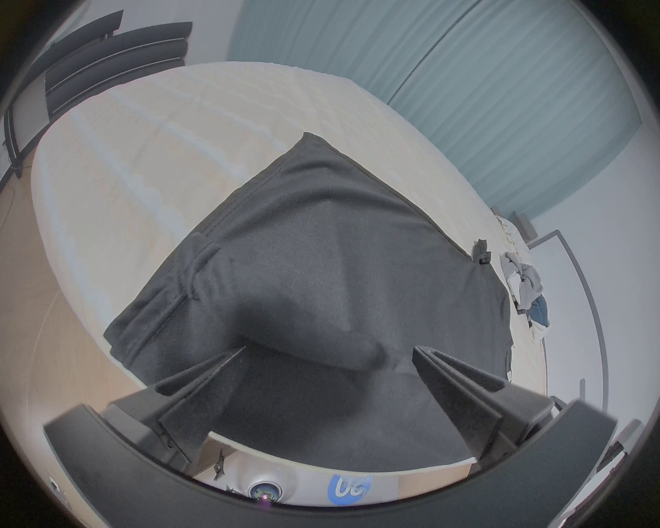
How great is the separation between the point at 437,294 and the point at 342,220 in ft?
0.490

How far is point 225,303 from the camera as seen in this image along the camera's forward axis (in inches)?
3.76

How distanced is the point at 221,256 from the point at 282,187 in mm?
86

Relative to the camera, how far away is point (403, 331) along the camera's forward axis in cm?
14.9

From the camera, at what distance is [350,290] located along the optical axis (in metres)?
0.140

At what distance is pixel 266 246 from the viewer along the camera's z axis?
0.405 ft

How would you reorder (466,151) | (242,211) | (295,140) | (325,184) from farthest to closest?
1. (466,151)
2. (295,140)
3. (325,184)
4. (242,211)

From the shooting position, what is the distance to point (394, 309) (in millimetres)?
155

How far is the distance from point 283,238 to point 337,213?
67mm

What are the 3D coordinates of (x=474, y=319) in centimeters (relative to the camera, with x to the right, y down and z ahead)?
(23.1, 8.7, 22.9)

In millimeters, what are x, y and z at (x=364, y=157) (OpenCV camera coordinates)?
(61, -183, 275)

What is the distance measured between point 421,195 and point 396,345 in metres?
0.308

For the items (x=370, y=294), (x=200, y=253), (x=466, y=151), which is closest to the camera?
(x=200, y=253)

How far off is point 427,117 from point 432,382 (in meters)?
1.656

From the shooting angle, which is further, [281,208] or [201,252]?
[281,208]

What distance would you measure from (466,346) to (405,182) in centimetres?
29.8

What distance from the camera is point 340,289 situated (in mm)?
136

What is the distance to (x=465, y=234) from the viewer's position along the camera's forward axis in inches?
14.70

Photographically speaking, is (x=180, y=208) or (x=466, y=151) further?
(x=466, y=151)

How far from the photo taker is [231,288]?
0.099 meters

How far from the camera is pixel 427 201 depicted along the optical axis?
323mm

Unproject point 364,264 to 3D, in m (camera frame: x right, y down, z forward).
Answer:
(0.032, 0.000, 0.161)

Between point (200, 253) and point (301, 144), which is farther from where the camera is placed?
point (301, 144)
